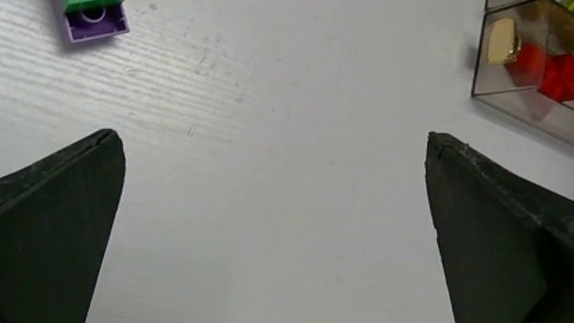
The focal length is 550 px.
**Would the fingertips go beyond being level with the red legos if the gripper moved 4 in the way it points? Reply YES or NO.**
NO

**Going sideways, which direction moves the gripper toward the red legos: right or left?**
right

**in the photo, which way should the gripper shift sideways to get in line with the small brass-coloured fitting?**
right

